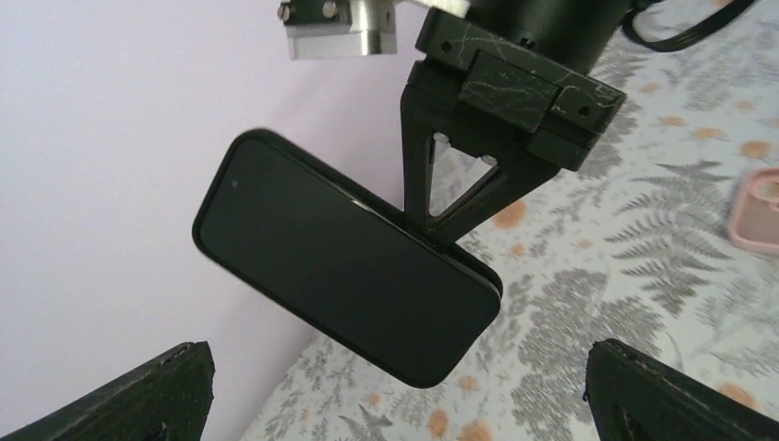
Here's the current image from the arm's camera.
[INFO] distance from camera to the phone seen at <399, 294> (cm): 19.5
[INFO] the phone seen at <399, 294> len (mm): 149
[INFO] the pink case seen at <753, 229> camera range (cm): 30.9
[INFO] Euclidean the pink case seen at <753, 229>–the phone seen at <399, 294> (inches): 12.0
